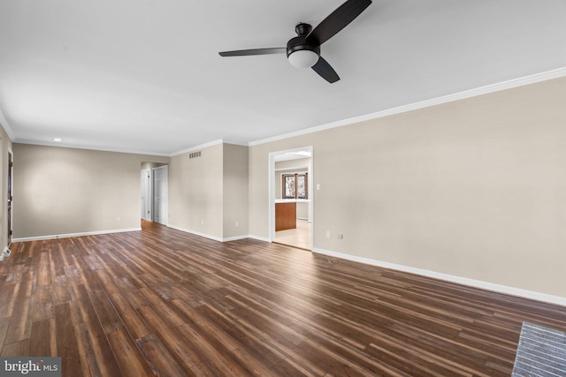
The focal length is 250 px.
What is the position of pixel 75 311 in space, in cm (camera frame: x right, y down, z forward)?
(-211, 125, 260)

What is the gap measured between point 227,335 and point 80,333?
1.26m

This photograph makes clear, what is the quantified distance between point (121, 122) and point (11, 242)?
443cm

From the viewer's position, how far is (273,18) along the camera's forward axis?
6.02 feet

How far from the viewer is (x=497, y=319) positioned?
245cm

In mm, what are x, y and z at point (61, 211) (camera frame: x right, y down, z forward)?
(-5771, 599, 6641)

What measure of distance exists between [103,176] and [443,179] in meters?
8.26

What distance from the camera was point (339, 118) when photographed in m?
4.49

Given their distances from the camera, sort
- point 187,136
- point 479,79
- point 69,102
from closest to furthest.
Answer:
point 479,79 < point 69,102 < point 187,136

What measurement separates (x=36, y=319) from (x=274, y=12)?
11.3 feet

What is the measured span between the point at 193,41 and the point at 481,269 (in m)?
4.08

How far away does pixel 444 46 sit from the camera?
2.24m

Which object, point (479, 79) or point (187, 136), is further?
point (187, 136)

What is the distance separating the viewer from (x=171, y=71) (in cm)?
265

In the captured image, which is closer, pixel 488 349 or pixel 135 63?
pixel 488 349

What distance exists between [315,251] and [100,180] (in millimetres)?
6386

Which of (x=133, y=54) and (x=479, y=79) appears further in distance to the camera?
(x=479, y=79)

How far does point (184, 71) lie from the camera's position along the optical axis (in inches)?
104

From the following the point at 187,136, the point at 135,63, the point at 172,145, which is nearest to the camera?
the point at 135,63

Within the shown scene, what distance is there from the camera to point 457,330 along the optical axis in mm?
2262

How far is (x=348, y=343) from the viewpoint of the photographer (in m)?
2.07

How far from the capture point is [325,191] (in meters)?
4.89

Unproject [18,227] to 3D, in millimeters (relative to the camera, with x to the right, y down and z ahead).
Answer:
(-6319, 928, 6082)
